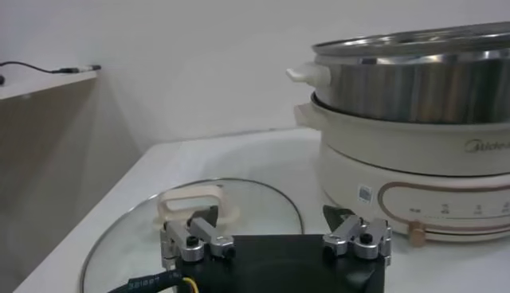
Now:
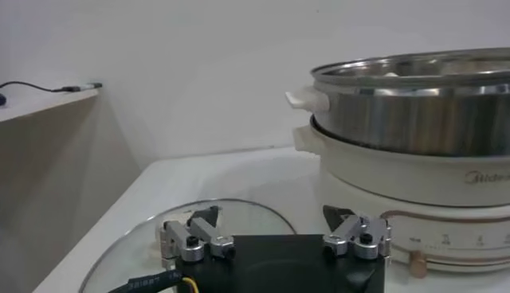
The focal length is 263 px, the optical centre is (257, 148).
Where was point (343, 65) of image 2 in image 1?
[345, 43]
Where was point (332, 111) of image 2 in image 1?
[334, 83]
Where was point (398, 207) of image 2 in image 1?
[399, 178]
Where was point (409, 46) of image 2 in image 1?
[412, 26]
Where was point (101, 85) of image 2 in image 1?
[100, 67]
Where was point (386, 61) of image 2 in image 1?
[388, 39]
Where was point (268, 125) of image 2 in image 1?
[269, 107]
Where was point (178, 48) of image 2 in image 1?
[177, 29]
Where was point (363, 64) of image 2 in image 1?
[365, 42]
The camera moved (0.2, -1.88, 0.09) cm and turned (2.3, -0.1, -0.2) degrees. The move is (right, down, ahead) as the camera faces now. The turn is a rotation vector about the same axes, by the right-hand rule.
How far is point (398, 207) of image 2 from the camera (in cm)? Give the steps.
In image 1: (399, 178)
Lens distortion: small
Corrected for the turn = (399, 178) rotated by (-2.3, 0.1, 0.2) degrees = (400, 189)
Shift in y = 189 - 207 = -18 px
Pixels from centre = 189 - 148 = 41 px
Depth = (focal length * move down - pixels from centre * move ahead) / shift = (263 * (-1.88) - 41 * 0.09) / (-18) = (-494.44 - 3.69) / (-18) = -498.13 / (-18) = 27.7 cm
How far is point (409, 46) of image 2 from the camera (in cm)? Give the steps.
In image 1: (412, 26)
Lens distortion: small
Corrected for the turn = (412, 26) rotated by (-2.3, 0.1, 0.2) degrees = (410, 39)
Shift in y = 39 - 46 = -7 px, too small to triangulate
Depth: about 61.9 cm
